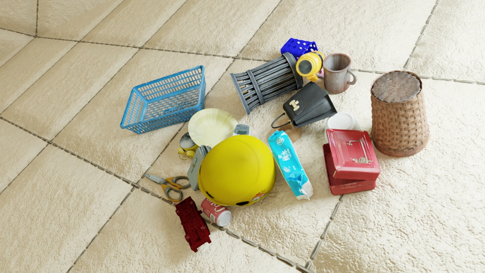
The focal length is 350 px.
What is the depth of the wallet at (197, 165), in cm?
113.8
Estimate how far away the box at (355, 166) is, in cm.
96.1
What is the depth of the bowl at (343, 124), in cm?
105.4
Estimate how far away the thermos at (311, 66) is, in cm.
117.3
